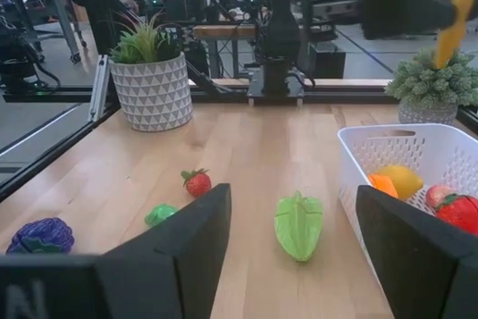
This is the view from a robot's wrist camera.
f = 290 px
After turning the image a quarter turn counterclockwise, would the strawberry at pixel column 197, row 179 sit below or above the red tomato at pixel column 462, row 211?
below
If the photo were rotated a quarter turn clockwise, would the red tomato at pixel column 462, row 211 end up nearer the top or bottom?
bottom
